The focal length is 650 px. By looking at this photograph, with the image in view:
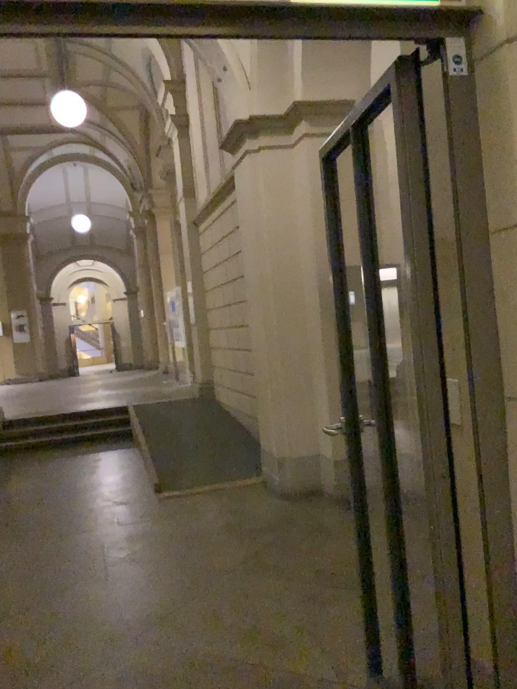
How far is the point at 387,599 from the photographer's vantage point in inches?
87.9

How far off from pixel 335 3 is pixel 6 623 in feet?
10.7

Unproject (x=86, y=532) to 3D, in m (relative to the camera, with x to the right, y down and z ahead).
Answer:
(-1.27, 1.38, 4.76)

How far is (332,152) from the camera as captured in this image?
2.10 m

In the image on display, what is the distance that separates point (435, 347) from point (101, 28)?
1097 millimetres

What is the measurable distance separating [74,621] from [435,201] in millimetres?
2795

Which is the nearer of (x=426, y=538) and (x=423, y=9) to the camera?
(x=423, y=9)

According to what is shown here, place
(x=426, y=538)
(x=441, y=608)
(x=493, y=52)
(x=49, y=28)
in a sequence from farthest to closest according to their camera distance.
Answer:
(x=426, y=538)
(x=441, y=608)
(x=493, y=52)
(x=49, y=28)

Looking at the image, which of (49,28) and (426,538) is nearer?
(49,28)

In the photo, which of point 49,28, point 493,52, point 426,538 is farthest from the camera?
point 426,538

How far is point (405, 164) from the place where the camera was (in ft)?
5.54

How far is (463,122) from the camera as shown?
5.17 feet

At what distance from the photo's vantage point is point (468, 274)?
160cm

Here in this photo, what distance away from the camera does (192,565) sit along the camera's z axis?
3.93 m

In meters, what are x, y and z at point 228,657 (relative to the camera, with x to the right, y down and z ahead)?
(-0.13, 1.36, 2.82)

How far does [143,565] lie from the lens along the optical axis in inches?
157

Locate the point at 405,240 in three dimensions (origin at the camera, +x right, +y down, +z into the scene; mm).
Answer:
(393, -277, 1741)

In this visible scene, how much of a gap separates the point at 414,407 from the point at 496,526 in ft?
1.28

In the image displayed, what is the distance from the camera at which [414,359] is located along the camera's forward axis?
178 cm

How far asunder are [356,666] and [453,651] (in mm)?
1042

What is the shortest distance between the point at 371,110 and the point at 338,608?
2.39 metres

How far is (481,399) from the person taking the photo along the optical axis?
5.35 ft

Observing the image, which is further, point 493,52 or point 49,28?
point 493,52
